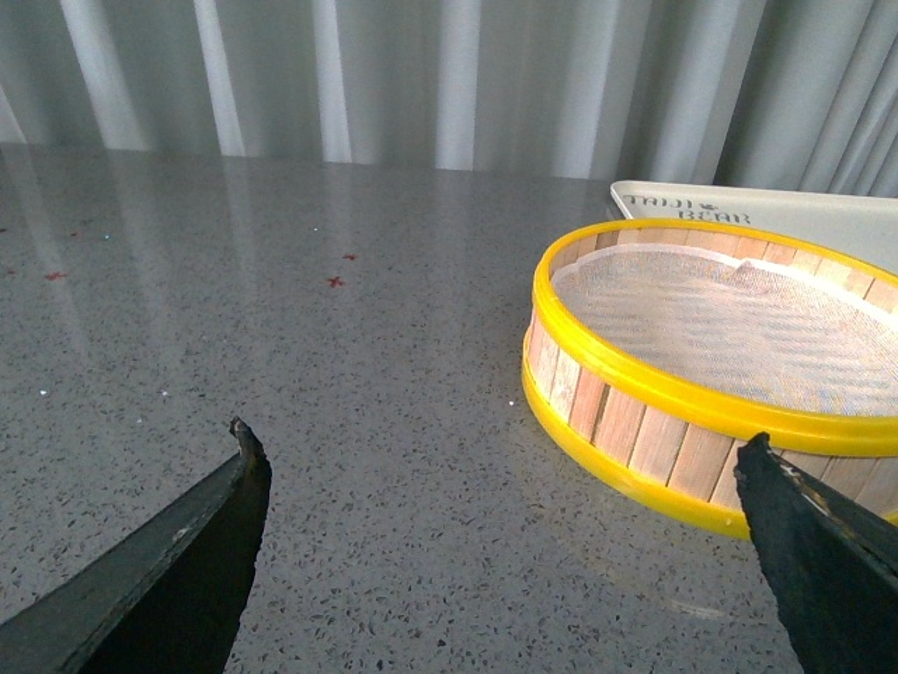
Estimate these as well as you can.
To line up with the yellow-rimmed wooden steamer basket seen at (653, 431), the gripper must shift right.
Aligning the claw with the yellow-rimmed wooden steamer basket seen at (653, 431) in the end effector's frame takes 7.7 cm to the right and 8.0 cm down.
